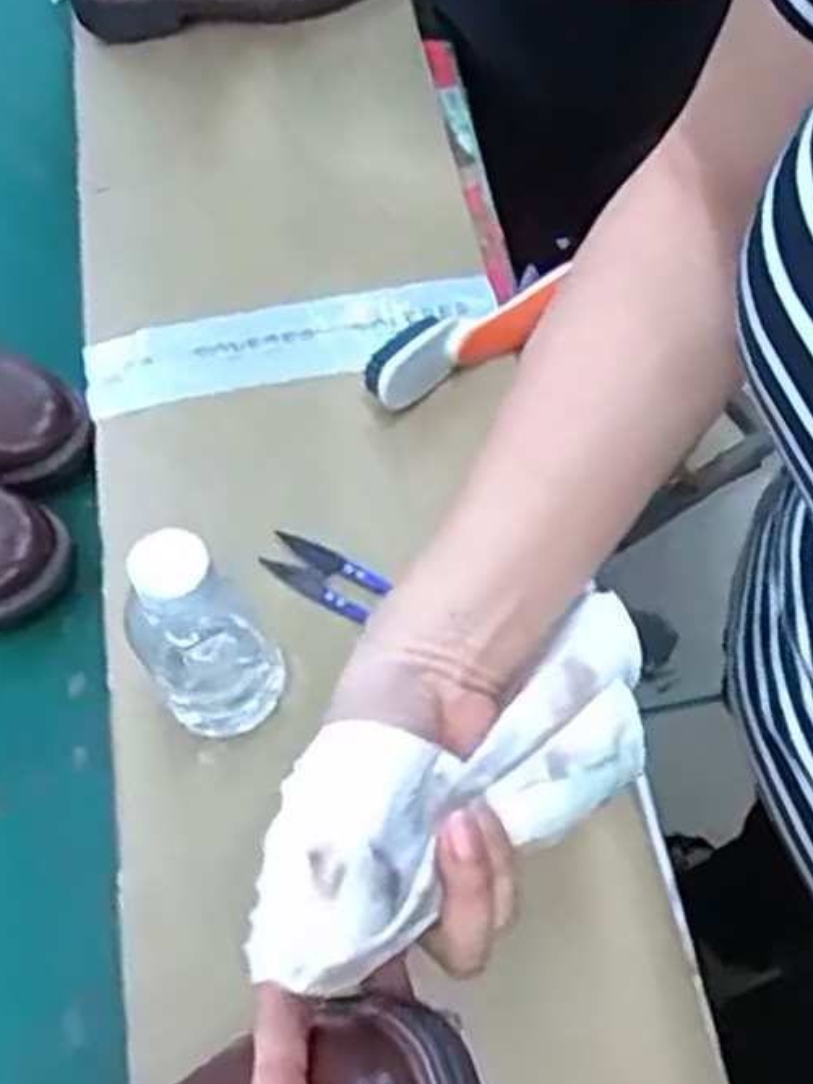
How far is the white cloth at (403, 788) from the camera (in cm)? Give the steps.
Endpoints: (244, 951), (641, 653)
Physical size ≈ 16.4 cm
Apparent size = √((641 - 244)² + (951 - 653)²) = 496 px
Focal length ≈ 1140 px
Distance = focal length × physical size / apparent size = 1140 × 16.4 / 496 = 37.7 cm
